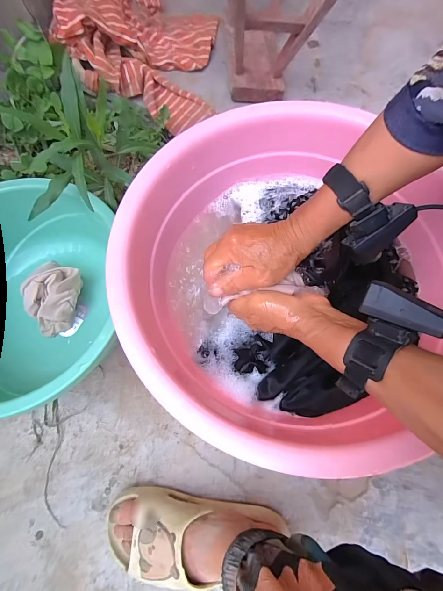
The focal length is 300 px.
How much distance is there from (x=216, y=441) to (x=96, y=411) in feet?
0.918

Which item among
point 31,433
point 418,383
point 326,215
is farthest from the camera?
point 31,433

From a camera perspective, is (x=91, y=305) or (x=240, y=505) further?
(x=91, y=305)

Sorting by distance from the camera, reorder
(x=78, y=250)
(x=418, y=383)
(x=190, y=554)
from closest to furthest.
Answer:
(x=418, y=383), (x=190, y=554), (x=78, y=250)

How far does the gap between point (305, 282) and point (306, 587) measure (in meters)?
0.271

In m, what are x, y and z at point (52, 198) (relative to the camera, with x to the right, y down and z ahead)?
(-0.239, -0.137, 0.424)

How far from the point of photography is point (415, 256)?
18.36 inches

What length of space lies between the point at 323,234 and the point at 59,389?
356 mm

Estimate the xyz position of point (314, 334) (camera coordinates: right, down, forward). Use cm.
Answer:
(9.3, 3.9, 30.2)

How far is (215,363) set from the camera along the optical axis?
432 mm

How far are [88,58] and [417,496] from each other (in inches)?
39.06

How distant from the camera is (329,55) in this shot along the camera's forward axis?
745 mm

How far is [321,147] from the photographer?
1.601 feet

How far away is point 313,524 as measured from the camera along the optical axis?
0.450m

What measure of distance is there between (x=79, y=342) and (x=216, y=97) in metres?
0.608

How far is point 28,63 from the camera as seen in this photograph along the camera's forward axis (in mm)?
599

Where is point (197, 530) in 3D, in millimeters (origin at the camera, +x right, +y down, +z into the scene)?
(-29, 292, 374)

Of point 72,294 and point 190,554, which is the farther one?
point 72,294

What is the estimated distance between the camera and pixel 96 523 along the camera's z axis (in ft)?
1.432

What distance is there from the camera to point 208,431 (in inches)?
11.78

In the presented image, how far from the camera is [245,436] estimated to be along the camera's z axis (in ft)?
0.991

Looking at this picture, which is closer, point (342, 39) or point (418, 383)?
point (418, 383)

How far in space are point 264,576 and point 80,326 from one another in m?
0.440
